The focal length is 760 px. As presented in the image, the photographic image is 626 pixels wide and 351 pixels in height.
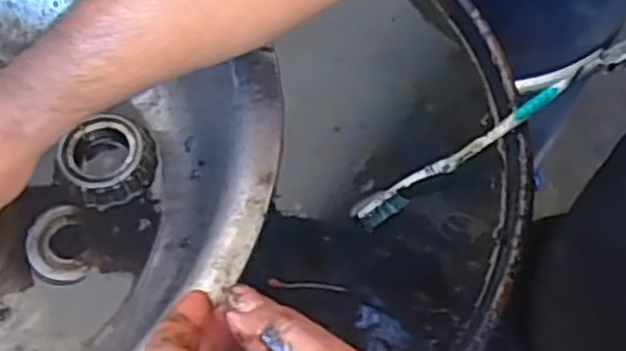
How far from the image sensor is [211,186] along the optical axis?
49.4 cm

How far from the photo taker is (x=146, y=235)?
0.522 meters

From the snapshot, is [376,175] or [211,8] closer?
[211,8]

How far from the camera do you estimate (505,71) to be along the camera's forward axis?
57.8 cm

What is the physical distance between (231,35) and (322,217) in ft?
0.618

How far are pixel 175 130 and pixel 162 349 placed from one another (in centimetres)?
30.7

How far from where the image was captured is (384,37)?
616mm

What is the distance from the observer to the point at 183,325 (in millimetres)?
283

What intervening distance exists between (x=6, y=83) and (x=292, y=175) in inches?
8.31

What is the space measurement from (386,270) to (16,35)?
1.149 ft

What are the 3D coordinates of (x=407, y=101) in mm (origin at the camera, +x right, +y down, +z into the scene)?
(73, -59, 592)

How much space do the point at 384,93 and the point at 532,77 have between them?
412 millimetres

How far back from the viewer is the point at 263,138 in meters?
0.420

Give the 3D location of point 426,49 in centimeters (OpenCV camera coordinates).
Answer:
(9.2, -10.3, 61.4)

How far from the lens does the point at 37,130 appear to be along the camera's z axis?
0.435m

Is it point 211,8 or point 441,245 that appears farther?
point 441,245

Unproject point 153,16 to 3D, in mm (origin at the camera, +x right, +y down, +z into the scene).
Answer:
(-82, -82, 382)

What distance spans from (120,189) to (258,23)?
20.2cm

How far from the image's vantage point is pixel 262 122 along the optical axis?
1.400ft

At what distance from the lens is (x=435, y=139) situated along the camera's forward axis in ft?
1.860
